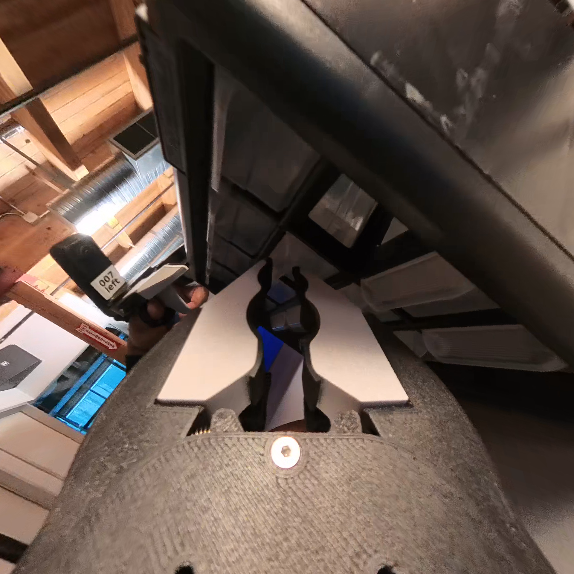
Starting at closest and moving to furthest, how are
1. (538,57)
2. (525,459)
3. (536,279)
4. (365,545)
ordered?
(365,545), (536,279), (538,57), (525,459)

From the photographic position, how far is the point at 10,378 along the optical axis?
9.891 ft

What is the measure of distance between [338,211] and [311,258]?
0.113ft

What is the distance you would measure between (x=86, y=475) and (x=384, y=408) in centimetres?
6.9

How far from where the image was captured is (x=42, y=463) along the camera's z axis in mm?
2506

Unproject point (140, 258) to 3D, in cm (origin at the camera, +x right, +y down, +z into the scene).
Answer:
(-267.4, -52.8, 440.9)

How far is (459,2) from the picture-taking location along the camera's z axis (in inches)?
3.00

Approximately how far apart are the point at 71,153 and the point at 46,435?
328.8 cm

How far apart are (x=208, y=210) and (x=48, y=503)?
11.971ft

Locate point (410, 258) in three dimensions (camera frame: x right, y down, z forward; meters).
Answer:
(0.048, -0.011, 0.095)

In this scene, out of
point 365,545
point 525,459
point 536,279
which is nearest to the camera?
point 365,545

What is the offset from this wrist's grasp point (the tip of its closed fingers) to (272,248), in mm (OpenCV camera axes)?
(-7, -9, -6)

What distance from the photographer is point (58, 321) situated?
247.6cm

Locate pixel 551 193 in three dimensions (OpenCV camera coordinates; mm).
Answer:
(77, -27, 70)

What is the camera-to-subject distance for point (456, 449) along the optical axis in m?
0.056

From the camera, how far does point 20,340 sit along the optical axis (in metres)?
3.374

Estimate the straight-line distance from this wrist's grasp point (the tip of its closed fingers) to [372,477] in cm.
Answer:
11.9

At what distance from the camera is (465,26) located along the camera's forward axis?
74mm

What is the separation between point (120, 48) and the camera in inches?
72.93

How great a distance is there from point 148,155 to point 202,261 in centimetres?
291.2

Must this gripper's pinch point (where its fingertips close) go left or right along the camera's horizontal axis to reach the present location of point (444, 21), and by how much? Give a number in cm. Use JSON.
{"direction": "right", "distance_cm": 4.7}

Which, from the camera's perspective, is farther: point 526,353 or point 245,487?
point 526,353

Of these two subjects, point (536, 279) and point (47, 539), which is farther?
point (536, 279)

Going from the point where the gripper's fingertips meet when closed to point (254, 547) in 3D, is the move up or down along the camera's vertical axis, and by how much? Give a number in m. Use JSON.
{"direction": "down", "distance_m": 0.057}

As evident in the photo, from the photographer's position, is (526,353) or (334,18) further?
(526,353)

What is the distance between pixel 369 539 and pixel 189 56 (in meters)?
0.113

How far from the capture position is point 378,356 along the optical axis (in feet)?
0.255
